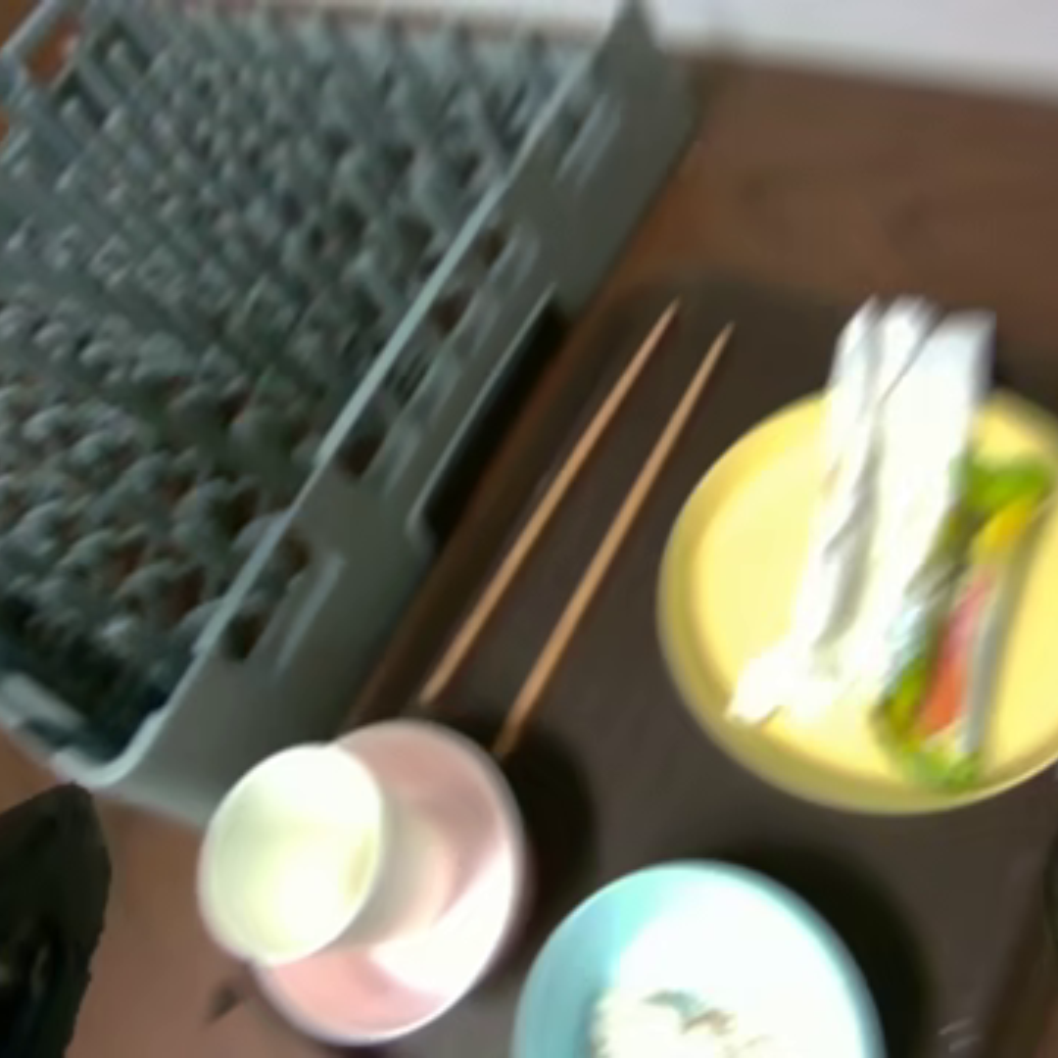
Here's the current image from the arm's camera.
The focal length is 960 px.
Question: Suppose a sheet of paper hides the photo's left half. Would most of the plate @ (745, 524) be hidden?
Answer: No.

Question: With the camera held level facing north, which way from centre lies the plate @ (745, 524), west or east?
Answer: East.

